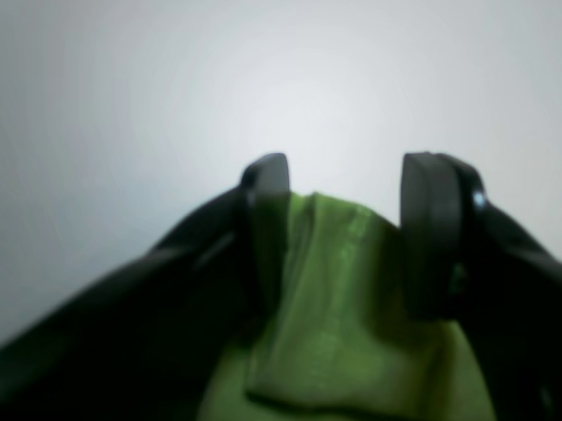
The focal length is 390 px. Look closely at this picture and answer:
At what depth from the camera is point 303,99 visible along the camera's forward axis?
0.491ft

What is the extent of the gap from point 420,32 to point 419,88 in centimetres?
2.8

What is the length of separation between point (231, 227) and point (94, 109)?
86 millimetres

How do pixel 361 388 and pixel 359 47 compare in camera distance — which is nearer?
pixel 361 388

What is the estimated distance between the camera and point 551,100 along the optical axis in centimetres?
15.6

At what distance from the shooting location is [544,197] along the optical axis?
5.68 inches

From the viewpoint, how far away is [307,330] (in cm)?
11.3

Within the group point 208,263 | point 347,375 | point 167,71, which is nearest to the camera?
point 208,263

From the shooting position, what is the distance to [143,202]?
0.449 ft

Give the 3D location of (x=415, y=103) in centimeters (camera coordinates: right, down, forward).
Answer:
(5.4, -4.4, 15.2)

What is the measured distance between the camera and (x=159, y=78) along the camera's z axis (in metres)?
0.149

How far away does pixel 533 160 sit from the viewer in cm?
14.8

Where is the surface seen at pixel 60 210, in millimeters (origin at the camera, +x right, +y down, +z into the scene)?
(-67, 0, 135)

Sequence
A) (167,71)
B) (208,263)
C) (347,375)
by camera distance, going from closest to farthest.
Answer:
(208,263)
(347,375)
(167,71)

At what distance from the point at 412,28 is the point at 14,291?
17.1 centimetres

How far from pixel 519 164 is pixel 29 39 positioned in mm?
188

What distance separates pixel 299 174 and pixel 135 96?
0.207 feet

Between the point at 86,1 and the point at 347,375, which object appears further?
the point at 86,1

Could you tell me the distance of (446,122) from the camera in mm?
151

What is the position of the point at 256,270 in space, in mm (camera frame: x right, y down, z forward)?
(-5, 14, 93)

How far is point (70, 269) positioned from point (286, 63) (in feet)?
0.334

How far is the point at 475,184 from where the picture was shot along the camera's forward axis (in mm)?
80

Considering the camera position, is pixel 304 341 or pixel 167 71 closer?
pixel 304 341
